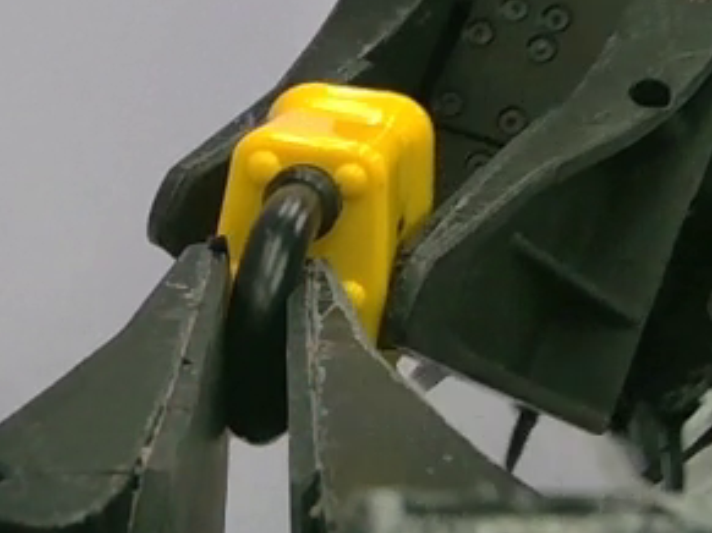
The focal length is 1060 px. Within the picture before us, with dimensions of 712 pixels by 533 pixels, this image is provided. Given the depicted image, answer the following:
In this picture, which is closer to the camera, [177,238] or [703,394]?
[177,238]

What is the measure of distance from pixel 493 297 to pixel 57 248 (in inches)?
28.27

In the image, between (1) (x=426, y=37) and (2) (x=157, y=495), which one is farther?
(1) (x=426, y=37)

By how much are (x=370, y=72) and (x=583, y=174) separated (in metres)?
0.044

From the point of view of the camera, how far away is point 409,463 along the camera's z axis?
0.081 meters

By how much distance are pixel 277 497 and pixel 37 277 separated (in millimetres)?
261

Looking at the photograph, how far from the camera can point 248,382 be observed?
12.6cm

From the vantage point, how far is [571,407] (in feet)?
0.633

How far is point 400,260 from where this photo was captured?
0.149m

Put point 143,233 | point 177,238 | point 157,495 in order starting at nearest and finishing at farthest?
point 157,495, point 177,238, point 143,233

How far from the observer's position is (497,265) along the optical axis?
0.168 metres

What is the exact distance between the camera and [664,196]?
19.7 cm

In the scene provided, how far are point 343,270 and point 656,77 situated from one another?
0.077 metres

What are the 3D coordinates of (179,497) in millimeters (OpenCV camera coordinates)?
(-14, 19, 88)

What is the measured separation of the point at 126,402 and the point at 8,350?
82.7 centimetres

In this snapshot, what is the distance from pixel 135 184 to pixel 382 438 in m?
0.750

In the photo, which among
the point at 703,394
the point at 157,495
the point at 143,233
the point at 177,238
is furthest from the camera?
the point at 143,233

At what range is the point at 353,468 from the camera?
0.079m

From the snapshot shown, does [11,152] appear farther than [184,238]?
Yes

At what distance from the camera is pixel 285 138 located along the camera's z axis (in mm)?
142

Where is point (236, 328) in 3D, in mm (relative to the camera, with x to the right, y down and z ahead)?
(-14, 7, 125)

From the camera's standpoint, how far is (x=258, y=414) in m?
0.127

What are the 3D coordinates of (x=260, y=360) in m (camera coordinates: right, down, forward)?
(-0.011, 0.011, 0.125)
